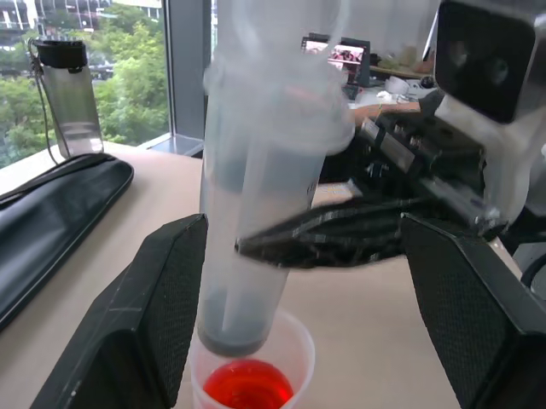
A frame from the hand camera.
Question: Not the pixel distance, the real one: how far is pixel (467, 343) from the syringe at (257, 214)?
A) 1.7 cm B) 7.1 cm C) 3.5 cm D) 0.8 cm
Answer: B)

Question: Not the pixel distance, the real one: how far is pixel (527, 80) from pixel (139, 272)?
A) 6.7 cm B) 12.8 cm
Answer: B)

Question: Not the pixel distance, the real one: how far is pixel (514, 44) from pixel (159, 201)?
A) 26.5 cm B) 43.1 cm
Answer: B)

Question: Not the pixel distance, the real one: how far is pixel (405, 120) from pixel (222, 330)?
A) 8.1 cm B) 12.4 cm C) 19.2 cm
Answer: B)

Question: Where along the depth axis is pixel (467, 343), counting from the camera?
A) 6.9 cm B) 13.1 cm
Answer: A)

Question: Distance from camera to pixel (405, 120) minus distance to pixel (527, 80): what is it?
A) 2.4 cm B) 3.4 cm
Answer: B)

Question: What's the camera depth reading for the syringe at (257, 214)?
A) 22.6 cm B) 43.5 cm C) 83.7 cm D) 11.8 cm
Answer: D)

